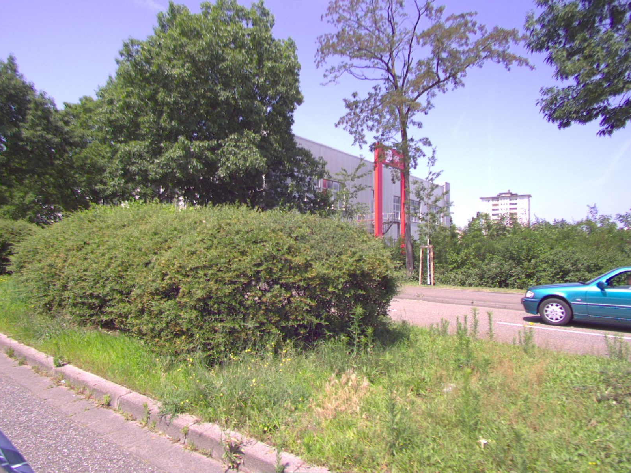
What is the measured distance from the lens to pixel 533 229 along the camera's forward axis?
30.4m

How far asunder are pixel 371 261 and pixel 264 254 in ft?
3.77

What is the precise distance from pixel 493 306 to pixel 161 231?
11.0m

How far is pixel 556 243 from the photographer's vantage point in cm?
2557

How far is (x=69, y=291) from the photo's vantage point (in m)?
6.31

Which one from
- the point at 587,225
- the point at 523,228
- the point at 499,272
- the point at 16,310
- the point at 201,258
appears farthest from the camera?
the point at 523,228

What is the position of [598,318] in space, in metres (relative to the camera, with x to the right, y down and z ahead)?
(6.09, 1.72, 8.75)

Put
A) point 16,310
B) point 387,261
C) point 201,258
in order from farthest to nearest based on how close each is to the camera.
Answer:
point 16,310
point 387,261
point 201,258

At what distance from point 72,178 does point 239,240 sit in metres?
40.1

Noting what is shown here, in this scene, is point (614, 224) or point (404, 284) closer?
point (404, 284)

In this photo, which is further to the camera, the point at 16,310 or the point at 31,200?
the point at 31,200

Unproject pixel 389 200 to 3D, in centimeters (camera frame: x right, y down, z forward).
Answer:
(967, -452, 5181)

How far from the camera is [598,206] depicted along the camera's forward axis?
1026 inches

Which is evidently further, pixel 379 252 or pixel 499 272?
pixel 499 272

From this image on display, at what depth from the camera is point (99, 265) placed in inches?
214

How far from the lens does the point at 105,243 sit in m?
5.95

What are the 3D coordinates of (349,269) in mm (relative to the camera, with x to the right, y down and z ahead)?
(356, 337, 4164)

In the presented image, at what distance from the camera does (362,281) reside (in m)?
4.44

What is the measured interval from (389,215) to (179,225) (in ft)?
157

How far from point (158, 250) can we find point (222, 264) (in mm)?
1595

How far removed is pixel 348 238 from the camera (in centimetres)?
459

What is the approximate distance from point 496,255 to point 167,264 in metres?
24.2

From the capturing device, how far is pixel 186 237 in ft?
15.9
